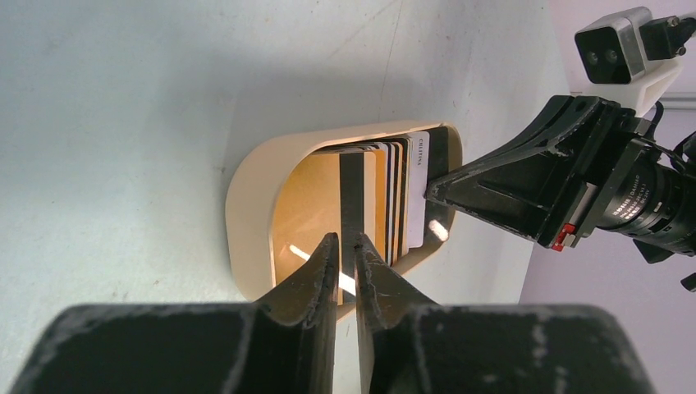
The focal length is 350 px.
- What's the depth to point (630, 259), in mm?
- About 721 mm
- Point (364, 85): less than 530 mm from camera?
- Yep
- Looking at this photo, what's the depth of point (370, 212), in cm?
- About 18.9 cm
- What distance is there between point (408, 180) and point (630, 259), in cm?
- About 74.8 cm
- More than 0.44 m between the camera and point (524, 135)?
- Nope
